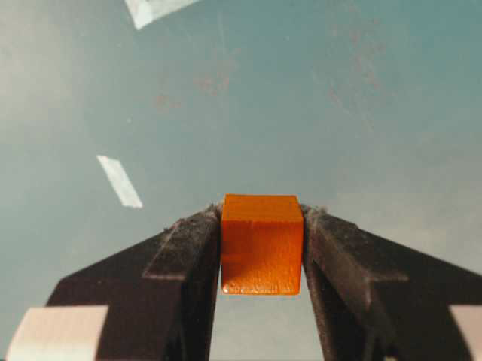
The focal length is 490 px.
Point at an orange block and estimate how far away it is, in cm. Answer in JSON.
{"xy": [260, 244], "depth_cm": 12.5}
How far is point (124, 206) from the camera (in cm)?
28.1
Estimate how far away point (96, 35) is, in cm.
25.1
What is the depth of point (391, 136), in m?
0.267
